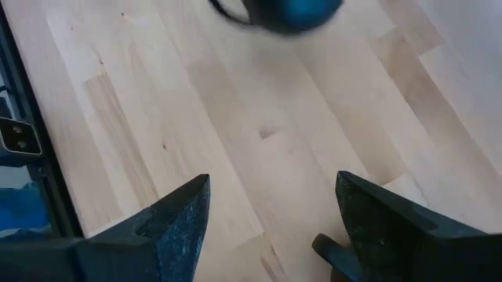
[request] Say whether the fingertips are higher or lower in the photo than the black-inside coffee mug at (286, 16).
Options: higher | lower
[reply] lower
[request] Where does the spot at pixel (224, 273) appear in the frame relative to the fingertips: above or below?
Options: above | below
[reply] below
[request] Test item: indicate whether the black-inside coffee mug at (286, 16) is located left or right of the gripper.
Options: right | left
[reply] right
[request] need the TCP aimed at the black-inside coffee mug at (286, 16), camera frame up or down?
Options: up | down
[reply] up
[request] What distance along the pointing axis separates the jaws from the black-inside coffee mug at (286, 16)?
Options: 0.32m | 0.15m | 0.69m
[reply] 0.15m
